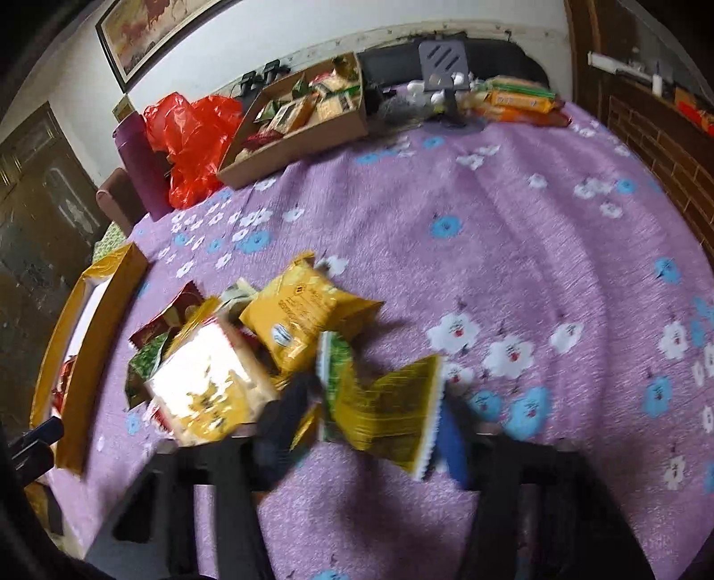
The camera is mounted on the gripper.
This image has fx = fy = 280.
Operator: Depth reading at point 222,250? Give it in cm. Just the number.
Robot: 24.7
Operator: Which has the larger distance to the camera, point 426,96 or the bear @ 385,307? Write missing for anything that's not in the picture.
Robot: missing
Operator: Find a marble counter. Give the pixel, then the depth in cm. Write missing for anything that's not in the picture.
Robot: missing
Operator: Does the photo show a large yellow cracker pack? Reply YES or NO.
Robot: YES.
